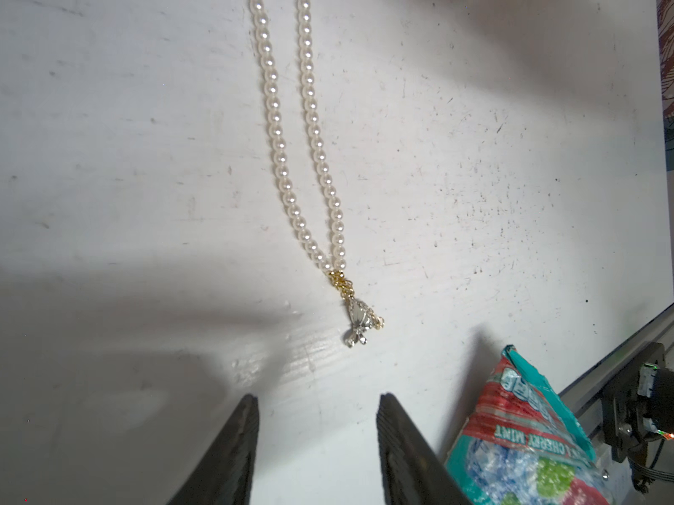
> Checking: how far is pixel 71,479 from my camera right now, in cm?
7.9 centimetres.
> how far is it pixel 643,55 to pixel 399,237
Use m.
0.556 metres.
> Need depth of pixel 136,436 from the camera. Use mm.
89 millimetres.
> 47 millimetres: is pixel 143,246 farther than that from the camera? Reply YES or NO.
YES.
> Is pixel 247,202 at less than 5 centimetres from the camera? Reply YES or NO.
NO.
